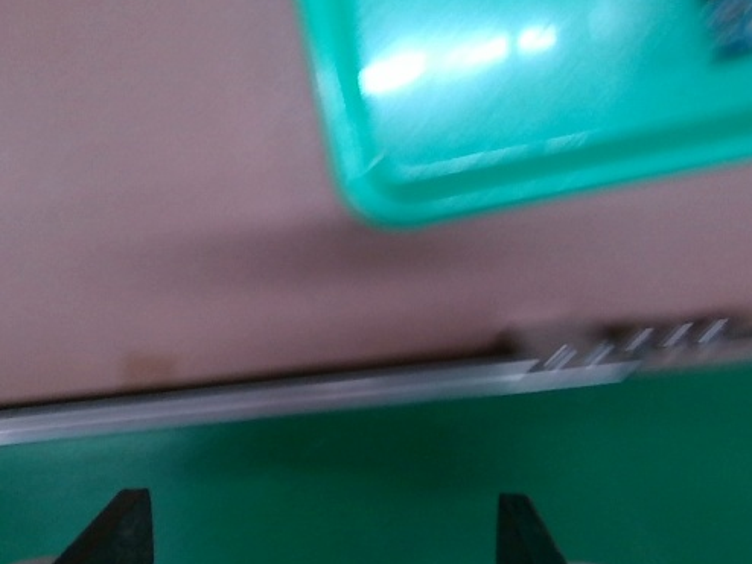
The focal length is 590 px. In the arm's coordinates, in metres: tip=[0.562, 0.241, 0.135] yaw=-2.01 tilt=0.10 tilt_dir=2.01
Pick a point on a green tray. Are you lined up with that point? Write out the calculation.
Green tray: pixel (525, 64)
Spot straight below the gripper: (352, 408)
Error right in the picture ≈ 0.076 m
Error up in the picture ≈ 0.140 m
Picture right, in the arm's axes = (cos(yaw), sin(yaw)) = (cos(-2.01), sin(-2.01)) = (-0.425, -0.905)
Picture up, in the arm's axes = (-sin(yaw), cos(yaw)) = (0.905, -0.425)
Move = error right * picture right + error up * picture up = 0.076 * (-0.425, -0.905) + 0.140 * (0.905, -0.425) = (0.094, -0.128) m
Goal = tip + move = (0.562, 0.241) + (0.094, -0.128) = (0.656, 0.113) m
Length of the move = sqrt(0.094^2 + (-0.128)^2) = 0.159 m
Lined up (within 0.02 m)? 0.159 >= 0.02, so no
